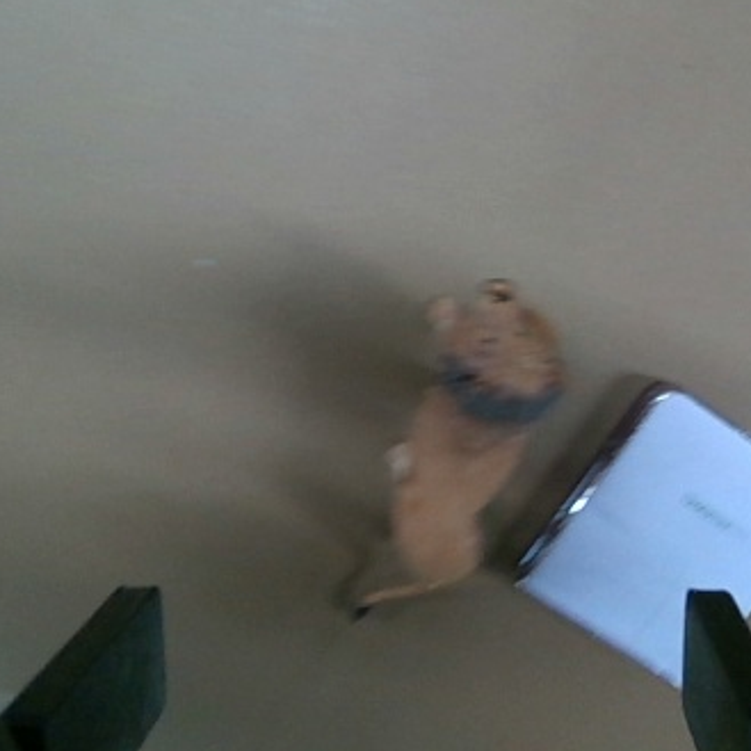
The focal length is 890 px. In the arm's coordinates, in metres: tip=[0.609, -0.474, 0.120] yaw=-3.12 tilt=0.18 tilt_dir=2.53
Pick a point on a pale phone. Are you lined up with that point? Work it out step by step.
Pale phone: at (676, 521)
Where the gripper would land: (392, 389)
Error right in the image: about 0.093 m
Error up in the image: about -0.049 m
Image right, in the arm's axes = (cos(yaw), sin(yaw)) = (cos(-3.12), sin(-3.12)) = (-1.000, -0.022)
Image up, in the arm's axes = (-sin(yaw), cos(yaw)) = (0.022, -1.000)
Move = error right * image right + error up * image up = 0.093 * (-1.000, -0.022) + (-0.049) * (0.022, -1.000) = (-0.094, 0.047) m
Goal = tip + move = (0.609, -0.474) + (-0.094, 0.047) = (0.515, -0.427) m
Length of the move = sqrt((-0.094)^2 + 0.047^2) = 0.105 m
Lined up (within 0.02 m)? 0.105 >= 0.02, so no
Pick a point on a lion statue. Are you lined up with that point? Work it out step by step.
Lion statue: at (475, 437)
Where the gripper would land: (392, 389)
Error right in the image: about 0.021 m
Error up in the image: about 0.003 m
Image right, in the arm's axes = (cos(yaw), sin(yaw)) = (cos(-3.12), sin(-3.12)) = (-1.000, -0.022)
Image up, in the arm's axes = (-sin(yaw), cos(yaw)) = (0.022, -1.000)
Move = error right * image right + error up * image up = 0.021 * (-1.000, -0.022) + 0.003 * (0.022, -1.000) = (-0.021, -0.003) m
Goal = tip + move = (0.609, -0.474) + (-0.021, -0.003) = (0.588, -0.477) m
Length of the move = sqrt((-0.021)^2 + (-0.003)^2) = 0.021 m
Lined up (within 0.02 m)? 0.021 >= 0.02, so no
